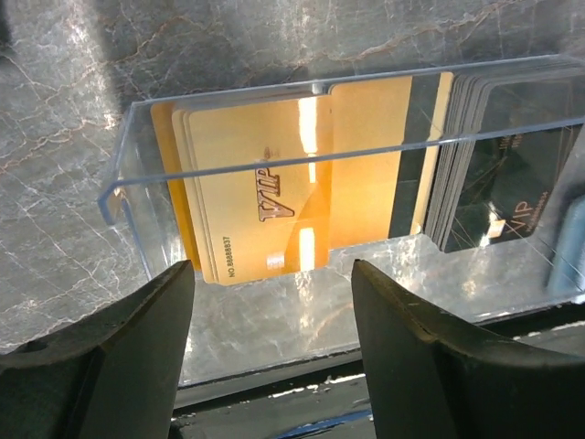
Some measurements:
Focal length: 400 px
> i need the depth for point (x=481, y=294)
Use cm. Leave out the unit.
28.5
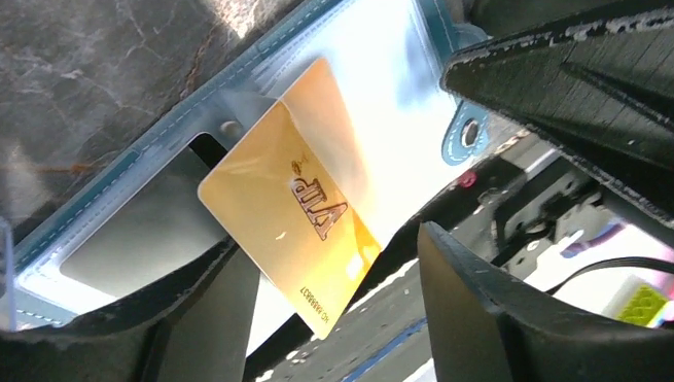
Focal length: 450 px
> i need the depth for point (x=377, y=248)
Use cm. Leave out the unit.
17.4
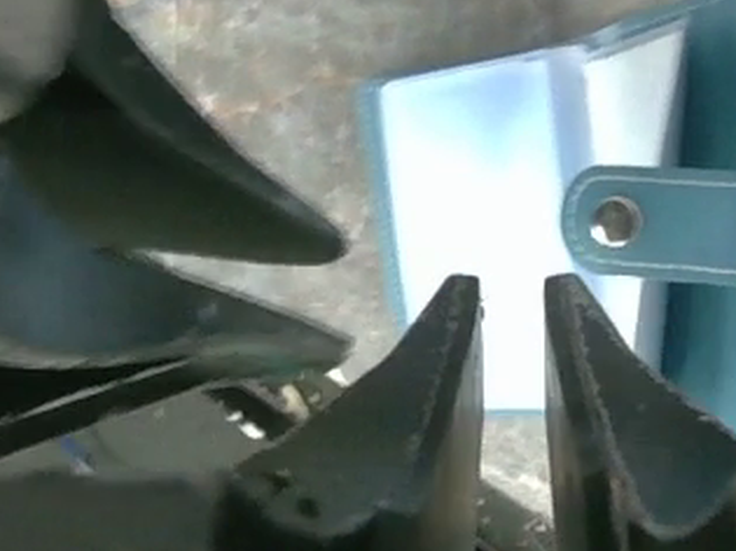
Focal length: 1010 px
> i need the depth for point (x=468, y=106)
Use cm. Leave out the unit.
27.6
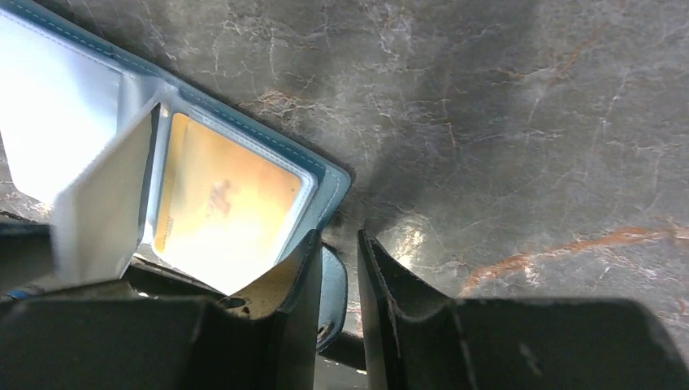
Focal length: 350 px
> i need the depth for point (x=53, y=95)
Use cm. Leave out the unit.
13.8
